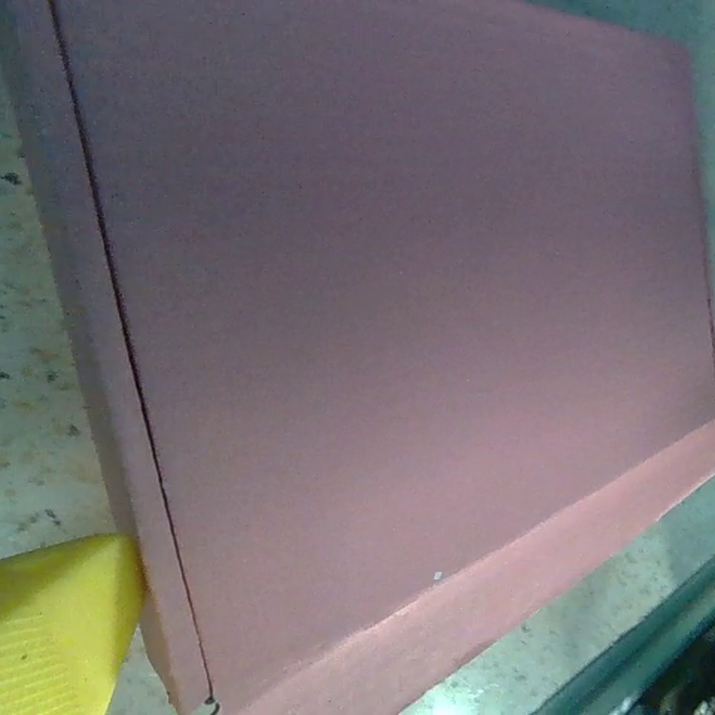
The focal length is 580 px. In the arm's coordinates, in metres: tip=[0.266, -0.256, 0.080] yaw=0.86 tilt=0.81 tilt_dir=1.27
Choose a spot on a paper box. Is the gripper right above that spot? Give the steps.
Paper box: at (392, 298)
Spot straight below the gripper: (336, 517)
Gap right in the picture: about 0.019 m
Gap up in the picture: about 0.040 m
Picture right, in the arm's axes = (cos(yaw), sin(yaw)) = (cos(0.86), sin(0.86)) = (0.652, 0.758)
Picture up, in the arm's axes = (-sin(yaw), cos(yaw)) = (-0.758, 0.652)
Move = gap right * picture right + gap up * picture up = 0.019 * (0.652, 0.758) + 0.040 * (-0.758, 0.652) = (-0.018, 0.040) m
Goal = tip + move = (0.266, -0.256) + (-0.018, 0.040) = (0.248, -0.216) m
Distance to move = sqrt((-0.018)^2 + 0.040^2) = 0.044 m
Lined up (within 0.02 m)? 0.044 >= 0.02, so no
